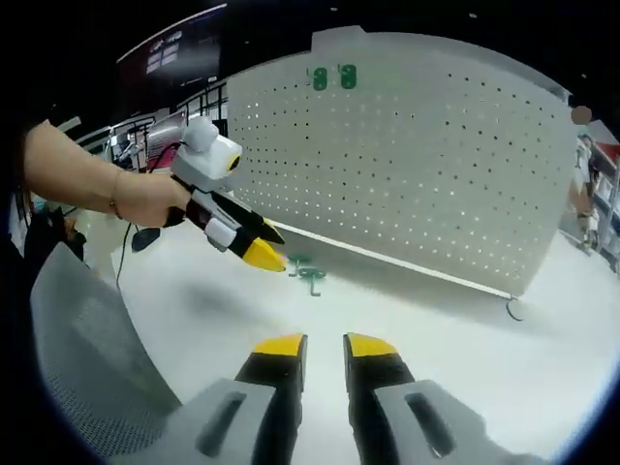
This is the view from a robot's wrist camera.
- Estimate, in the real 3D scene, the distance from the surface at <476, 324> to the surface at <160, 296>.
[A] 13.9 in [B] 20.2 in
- [B]
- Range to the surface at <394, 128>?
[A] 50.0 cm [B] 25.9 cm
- [B]
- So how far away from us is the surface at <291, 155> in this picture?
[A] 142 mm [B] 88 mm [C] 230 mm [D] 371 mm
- [D]
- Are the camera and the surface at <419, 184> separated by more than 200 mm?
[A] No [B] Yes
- [B]
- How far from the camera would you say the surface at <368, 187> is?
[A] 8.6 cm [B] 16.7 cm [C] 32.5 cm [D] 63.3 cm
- [C]
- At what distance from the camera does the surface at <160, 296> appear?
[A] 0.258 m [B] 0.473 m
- [A]
